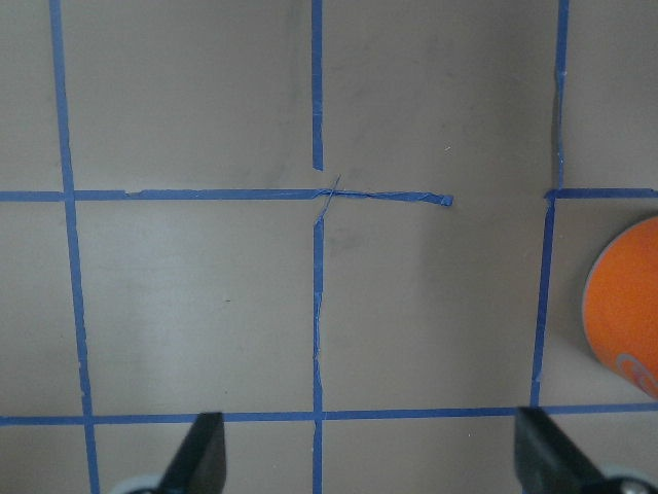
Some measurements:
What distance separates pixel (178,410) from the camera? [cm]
Around 50.5 centimetres.
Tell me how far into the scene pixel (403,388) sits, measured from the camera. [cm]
Around 51.0 centimetres.
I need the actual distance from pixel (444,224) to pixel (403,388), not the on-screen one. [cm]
Around 17.9 centimetres.
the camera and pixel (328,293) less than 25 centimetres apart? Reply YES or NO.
NO.
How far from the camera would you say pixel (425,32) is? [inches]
Around 17.7 inches.
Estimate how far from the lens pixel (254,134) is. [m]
Around 0.460 metres.
